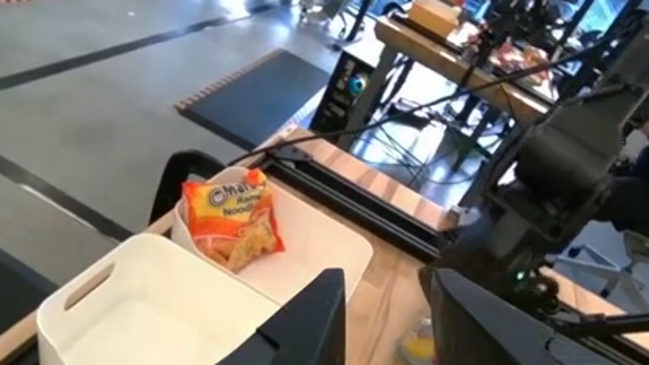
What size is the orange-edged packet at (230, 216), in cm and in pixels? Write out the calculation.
Actual span ≈ 9.5 cm
Opposite edges: (223, 185), (242, 266)
Apparent span = √((242 - 223)² + (266 - 185)²) = 83 px
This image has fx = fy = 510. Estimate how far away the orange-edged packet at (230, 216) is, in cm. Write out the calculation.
Distance from the camera = focal length × actual span / apparent span = 510 × 9.5 / 83 = 58.4 cm
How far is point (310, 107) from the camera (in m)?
3.221
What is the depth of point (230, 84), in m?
2.999
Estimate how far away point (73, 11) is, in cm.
287.2
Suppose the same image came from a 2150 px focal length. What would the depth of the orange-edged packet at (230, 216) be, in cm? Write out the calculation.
Distance from the camera = focal length × actual span / apparent span = 2150 × 9.5 / 83 = 246.1 cm
